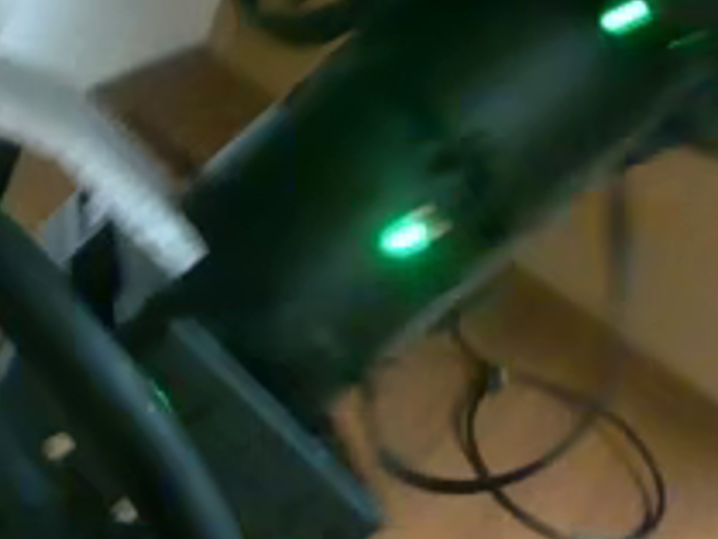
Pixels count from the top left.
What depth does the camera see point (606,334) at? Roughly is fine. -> About 99 cm
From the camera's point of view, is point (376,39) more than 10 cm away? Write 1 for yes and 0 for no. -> 1
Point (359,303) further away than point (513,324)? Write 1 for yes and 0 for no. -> 0
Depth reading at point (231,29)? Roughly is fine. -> About 108 cm
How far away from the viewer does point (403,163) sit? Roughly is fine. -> About 21 cm
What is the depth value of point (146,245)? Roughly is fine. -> About 21 cm
